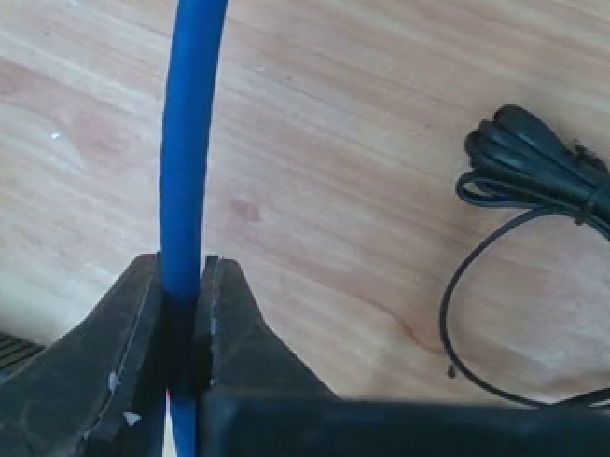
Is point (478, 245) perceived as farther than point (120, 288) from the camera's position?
Yes

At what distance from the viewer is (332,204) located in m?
0.220

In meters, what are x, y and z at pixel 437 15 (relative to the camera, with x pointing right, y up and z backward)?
(0.034, 0.055, -0.210)

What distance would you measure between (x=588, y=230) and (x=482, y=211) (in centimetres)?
2.5

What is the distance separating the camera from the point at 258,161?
22.3 centimetres

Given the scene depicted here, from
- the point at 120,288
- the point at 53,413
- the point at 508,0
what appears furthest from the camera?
the point at 508,0

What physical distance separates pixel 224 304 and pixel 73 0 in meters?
0.150

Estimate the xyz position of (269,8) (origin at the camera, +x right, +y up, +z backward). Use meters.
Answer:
(-0.010, 0.061, -0.219)

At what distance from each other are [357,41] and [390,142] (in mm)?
28

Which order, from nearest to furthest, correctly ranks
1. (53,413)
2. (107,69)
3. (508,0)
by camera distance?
(53,413) < (508,0) < (107,69)

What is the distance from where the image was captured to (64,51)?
0.759 ft

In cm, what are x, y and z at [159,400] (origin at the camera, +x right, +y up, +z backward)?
(-2.1, -2.4, -11.3)

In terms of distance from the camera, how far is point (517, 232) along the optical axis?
21.1cm

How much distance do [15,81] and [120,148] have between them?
41 millimetres

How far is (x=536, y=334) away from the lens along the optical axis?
0.212m

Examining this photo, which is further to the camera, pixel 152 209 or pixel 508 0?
pixel 152 209

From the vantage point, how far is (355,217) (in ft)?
0.717

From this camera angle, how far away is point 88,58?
0.754ft

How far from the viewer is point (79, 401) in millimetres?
81

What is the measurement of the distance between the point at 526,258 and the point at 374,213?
40mm

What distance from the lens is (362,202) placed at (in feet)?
0.715
